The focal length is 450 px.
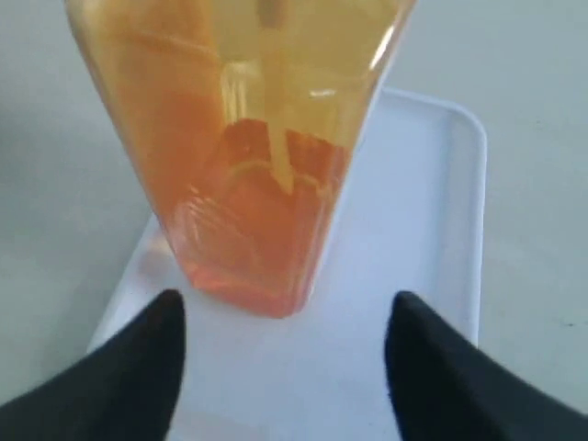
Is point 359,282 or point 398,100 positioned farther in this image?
point 398,100

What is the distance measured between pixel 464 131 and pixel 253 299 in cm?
20.2

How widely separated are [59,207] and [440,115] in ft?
0.89

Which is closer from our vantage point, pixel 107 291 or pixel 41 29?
pixel 107 291

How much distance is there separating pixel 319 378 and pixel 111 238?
14.5 cm

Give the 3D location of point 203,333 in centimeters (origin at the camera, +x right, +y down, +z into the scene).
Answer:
(-4.9, 7.2, 24.7)

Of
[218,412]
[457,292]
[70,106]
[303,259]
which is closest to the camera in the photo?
[303,259]

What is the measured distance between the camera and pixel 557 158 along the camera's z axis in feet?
1.08

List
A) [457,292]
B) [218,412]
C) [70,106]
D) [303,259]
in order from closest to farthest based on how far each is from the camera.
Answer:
[303,259] → [218,412] → [457,292] → [70,106]

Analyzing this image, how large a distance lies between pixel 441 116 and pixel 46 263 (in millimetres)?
282

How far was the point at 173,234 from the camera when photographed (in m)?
0.20

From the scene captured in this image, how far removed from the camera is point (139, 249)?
0.27 m

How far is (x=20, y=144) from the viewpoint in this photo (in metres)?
0.30

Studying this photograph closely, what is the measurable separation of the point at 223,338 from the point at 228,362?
0.042 ft

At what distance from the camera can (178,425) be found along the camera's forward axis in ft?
0.73

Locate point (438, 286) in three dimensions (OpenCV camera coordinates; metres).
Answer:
(0.087, 0.050, 0.270)

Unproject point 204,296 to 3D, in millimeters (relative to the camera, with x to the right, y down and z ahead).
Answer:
(-50, 54, 258)

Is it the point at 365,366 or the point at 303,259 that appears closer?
the point at 303,259

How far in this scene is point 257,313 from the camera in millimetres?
255

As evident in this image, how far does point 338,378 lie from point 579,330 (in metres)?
0.14

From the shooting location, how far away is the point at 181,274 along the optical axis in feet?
0.87

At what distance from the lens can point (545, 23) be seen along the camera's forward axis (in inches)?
16.09

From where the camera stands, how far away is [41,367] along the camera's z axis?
23.4 centimetres
